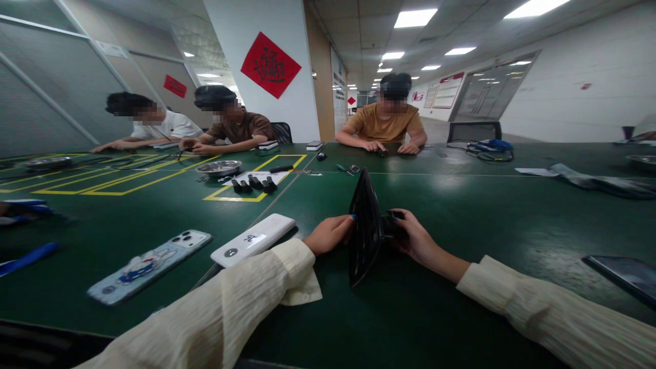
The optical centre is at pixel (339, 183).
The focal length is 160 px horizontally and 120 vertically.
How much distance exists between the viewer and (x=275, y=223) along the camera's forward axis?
0.34m

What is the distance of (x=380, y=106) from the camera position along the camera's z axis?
1.13 m

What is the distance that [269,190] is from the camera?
1.786ft

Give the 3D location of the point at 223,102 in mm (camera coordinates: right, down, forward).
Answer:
(-742, -690, 1020)

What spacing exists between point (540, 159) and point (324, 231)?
1.26 meters

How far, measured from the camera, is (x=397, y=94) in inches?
36.56

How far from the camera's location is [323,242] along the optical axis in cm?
26.8

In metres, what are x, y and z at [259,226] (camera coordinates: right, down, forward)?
(-0.169, 0.121, 0.337)

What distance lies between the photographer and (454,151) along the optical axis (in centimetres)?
96.4

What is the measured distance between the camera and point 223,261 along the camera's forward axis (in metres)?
0.27

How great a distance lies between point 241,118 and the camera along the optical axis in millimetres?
1210

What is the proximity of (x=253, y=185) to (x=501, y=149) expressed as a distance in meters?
1.34

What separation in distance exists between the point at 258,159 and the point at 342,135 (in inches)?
23.10

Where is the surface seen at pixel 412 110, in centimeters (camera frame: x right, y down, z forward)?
(52.4, -69.7, 114.8)

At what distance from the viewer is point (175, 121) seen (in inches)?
60.13

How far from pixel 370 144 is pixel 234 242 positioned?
33.88 inches

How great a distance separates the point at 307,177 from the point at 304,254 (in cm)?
45.3

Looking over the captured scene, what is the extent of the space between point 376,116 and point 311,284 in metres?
1.31
